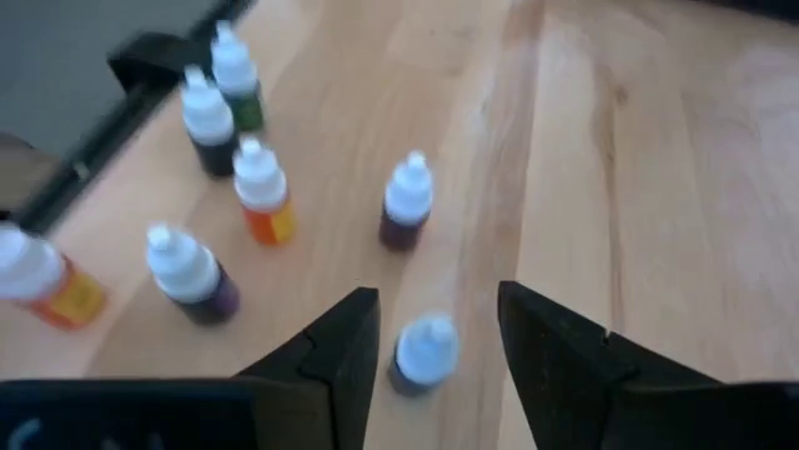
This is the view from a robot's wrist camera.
If the white cap near [408, 191] and the small white-capped bottle near [262, 186] swapped places, on which side of the small white-capped bottle near [262, 186] would the white cap near [408, 191] then be in the image, right or left?
1: right 2: left
2
If a laser pointer's dot moved from the white cap near [408, 191] to the small white-capped bottle near [262, 186] on a screen displaying this picture, would it travel left or right?
1: right 2: left
2
